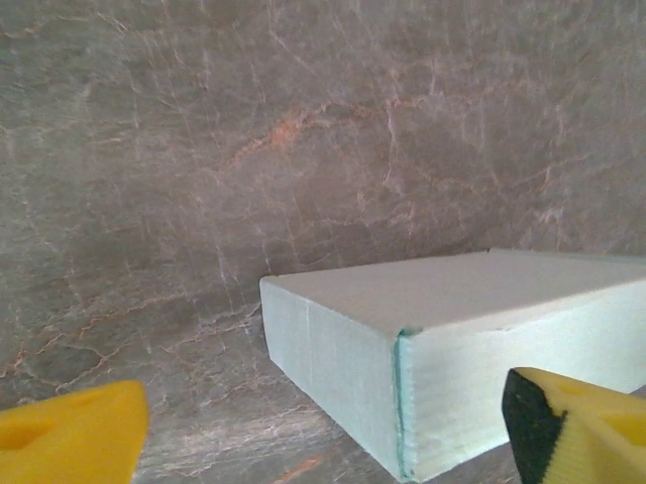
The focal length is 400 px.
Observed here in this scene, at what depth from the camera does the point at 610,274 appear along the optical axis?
154 mm

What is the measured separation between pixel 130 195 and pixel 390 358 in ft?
0.397

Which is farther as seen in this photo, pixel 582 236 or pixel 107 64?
pixel 582 236

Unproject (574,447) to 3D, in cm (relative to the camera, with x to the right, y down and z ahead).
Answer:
(4.5, 3.6, 6.8)

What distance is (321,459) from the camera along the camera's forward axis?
0.209m

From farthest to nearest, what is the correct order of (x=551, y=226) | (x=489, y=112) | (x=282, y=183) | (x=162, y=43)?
1. (x=551, y=226)
2. (x=489, y=112)
3. (x=282, y=183)
4. (x=162, y=43)

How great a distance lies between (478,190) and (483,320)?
0.158 meters

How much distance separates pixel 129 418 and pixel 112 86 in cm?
12.6

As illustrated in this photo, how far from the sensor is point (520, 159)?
0.261 m

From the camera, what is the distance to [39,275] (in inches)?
5.79

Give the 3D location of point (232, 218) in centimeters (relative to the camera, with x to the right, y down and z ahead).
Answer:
(-3.8, -1.1, 17.8)

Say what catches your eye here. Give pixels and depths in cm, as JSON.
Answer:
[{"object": "paper box", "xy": [444, 334], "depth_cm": 10.2}]

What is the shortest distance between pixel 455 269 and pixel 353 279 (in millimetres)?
51

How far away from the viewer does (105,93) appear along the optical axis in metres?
0.152

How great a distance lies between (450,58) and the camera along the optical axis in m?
0.228

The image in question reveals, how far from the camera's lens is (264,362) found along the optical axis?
0.624 feet

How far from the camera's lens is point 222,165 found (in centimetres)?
17.4

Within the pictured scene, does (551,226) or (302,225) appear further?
(551,226)
